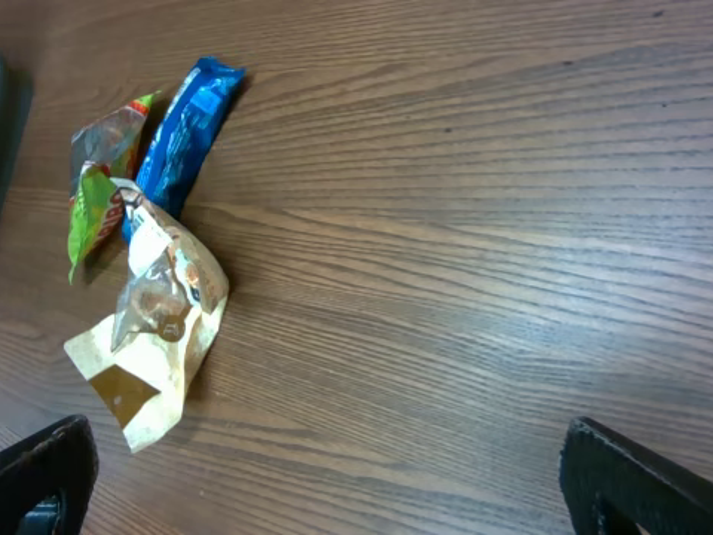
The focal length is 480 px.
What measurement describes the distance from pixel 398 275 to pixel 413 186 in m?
0.065

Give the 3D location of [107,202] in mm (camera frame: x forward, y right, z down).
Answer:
(436, -234, -61)

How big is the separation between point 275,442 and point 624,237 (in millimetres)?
280

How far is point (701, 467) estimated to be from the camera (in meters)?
0.261

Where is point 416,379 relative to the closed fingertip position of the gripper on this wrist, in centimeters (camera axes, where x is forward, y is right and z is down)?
(23.6, 4.7, 4.2)

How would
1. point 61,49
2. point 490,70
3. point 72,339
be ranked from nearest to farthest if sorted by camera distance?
point 490,70, point 72,339, point 61,49

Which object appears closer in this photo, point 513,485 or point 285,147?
point 513,485

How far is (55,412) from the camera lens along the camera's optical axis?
493 mm

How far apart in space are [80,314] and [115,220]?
118 millimetres

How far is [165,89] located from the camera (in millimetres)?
483

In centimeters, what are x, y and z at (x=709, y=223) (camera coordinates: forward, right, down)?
(27.3, 19.2, -2.4)

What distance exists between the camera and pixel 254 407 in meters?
0.384

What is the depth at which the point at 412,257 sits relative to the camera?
1.128 feet

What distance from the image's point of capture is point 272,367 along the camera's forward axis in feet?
1.254

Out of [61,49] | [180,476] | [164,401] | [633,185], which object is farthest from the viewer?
[61,49]

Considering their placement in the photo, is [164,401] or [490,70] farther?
[164,401]

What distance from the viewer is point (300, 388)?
1.211 feet

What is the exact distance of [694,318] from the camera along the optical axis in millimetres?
270

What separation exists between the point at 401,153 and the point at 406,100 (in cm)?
4.1

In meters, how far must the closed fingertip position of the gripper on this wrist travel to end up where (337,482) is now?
0.278

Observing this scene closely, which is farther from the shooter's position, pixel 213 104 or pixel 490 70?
pixel 213 104

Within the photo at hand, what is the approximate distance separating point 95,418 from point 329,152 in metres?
0.350

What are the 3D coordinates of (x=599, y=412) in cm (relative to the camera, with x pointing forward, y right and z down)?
(28.3, 13.8, 8.3)

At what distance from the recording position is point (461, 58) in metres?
0.348

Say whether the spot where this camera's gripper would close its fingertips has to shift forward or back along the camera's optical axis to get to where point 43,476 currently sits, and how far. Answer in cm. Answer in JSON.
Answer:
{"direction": "back", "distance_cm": 1.9}

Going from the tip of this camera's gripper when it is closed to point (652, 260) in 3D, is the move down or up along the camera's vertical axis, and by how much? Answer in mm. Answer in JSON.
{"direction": "up", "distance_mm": 38}

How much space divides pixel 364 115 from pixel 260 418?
0.254 metres
